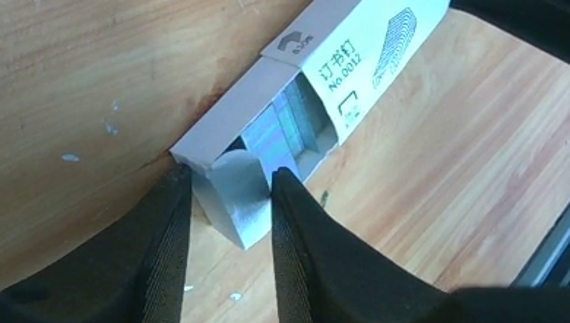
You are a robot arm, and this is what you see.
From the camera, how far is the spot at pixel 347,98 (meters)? 0.166
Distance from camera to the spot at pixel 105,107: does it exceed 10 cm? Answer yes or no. yes
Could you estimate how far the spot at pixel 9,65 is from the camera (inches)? 4.3
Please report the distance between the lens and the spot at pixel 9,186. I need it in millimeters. 117
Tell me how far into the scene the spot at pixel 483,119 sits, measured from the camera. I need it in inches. 11.8
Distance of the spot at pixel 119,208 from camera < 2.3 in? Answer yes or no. no
